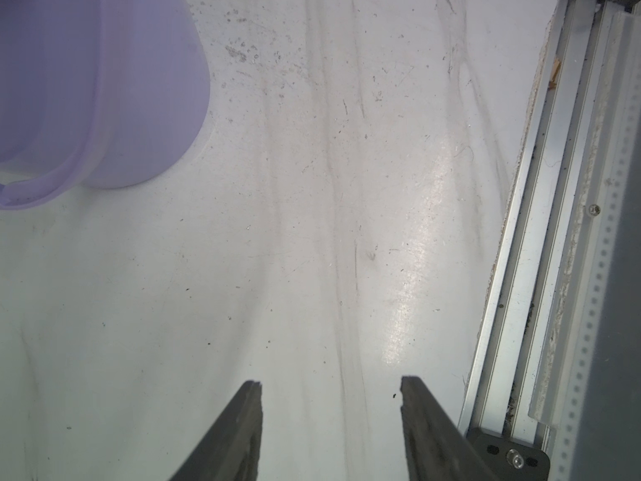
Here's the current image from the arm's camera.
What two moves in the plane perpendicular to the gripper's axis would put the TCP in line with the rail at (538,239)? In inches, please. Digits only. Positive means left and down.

(-8.1, 1.5)

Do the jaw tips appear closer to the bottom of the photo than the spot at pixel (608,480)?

no

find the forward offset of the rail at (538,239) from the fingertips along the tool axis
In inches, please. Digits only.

6.5

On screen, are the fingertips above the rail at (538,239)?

no

